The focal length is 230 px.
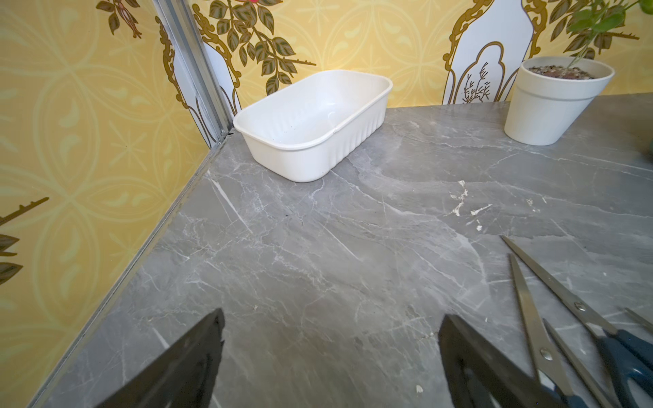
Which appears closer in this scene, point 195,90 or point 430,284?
point 430,284

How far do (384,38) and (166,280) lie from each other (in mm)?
444

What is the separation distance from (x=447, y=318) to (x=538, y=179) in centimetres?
28.7

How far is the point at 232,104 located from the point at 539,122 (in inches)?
20.32

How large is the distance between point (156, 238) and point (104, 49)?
228 millimetres

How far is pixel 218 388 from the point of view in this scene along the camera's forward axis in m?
0.165

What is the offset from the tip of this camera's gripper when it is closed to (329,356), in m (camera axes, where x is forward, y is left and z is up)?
(0.077, -0.001, -0.061)

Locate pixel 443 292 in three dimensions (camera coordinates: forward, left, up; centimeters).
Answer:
(19.6, -10.0, -7.6)

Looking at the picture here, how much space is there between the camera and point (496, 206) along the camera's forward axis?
0.254 m

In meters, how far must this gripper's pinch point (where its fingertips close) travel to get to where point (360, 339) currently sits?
0.101

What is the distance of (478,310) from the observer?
0.603 ft

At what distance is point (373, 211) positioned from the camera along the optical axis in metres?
0.268

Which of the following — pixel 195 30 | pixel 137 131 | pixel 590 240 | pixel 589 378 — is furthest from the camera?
pixel 195 30

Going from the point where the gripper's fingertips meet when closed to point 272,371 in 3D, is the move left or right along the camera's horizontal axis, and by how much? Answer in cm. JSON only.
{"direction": "left", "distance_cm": 4.1}

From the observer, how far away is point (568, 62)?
31.3 cm

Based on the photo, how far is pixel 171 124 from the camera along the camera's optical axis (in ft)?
1.242

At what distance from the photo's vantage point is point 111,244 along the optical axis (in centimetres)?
28.4

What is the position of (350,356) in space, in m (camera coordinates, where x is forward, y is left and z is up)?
(0.171, -0.017, -0.111)

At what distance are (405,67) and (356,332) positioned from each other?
0.407 metres

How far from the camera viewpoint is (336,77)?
0.419 metres

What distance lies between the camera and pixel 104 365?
0.183 m

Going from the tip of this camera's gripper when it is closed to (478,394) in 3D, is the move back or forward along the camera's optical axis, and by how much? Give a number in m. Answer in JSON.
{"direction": "back", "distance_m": 0.018}

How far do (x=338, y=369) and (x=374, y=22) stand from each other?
43.8 centimetres

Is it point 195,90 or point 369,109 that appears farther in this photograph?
point 195,90

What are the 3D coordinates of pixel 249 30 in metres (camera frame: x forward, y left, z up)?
(0.390, 0.134, 0.269)

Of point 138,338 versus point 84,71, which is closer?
point 138,338

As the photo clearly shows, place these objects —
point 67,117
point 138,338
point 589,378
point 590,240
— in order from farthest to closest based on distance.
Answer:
point 67,117 → point 590,240 → point 138,338 → point 589,378
